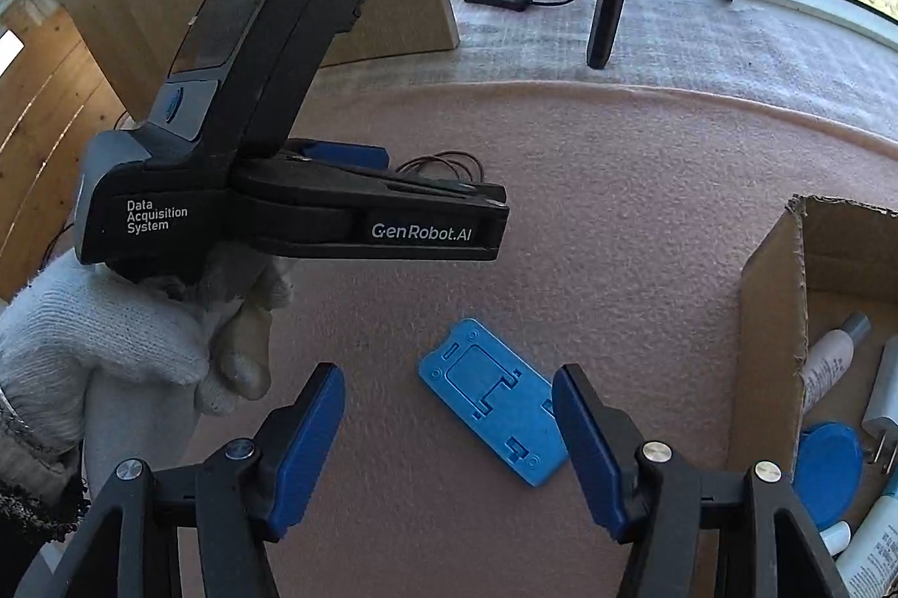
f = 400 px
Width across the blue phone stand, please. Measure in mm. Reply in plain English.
In reality, the blue phone stand is 37 millimetres wide.

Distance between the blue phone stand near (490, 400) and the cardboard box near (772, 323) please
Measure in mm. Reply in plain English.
Taking depth into account, the blue phone stand and the cardboard box are 118 millimetres apart.

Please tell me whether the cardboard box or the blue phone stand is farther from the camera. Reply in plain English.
Of the pair the cardboard box and the blue phone stand, the one farther out is the blue phone stand.

